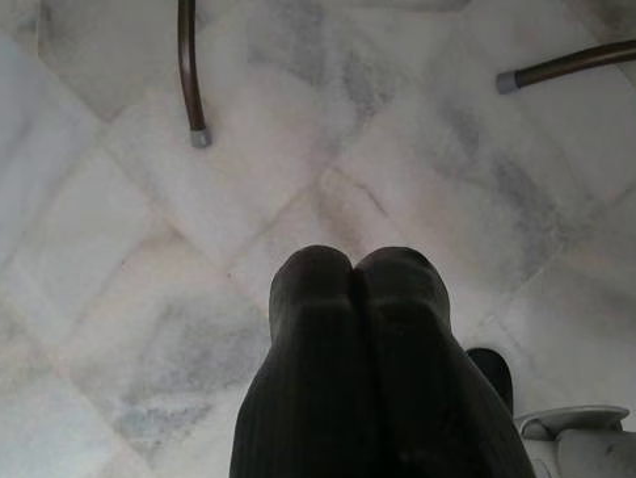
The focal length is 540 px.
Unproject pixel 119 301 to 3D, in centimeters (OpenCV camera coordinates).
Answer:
(-25.5, 8.0, 68.0)

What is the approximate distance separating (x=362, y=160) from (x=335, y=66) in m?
0.133

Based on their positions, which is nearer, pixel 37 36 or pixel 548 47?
pixel 548 47

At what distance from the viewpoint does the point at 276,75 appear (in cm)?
70.2

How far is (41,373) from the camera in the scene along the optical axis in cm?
68.3

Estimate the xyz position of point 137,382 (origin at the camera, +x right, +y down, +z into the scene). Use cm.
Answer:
(-22.8, 18.1, 66.2)

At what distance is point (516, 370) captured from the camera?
24.13 inches

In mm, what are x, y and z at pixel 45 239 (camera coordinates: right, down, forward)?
(-367, 1, 710)

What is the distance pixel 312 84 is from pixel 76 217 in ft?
1.176

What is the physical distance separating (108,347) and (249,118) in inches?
13.59

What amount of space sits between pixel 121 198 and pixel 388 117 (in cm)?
36.3

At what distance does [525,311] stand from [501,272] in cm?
5.3

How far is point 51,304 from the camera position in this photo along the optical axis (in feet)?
2.279

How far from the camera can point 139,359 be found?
666mm

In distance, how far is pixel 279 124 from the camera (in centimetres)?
68.9

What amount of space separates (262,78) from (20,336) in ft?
1.536

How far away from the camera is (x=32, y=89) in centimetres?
75.1

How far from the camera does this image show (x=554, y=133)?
0.648 metres

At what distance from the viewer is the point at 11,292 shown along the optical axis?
707 mm

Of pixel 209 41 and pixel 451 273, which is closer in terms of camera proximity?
pixel 451 273
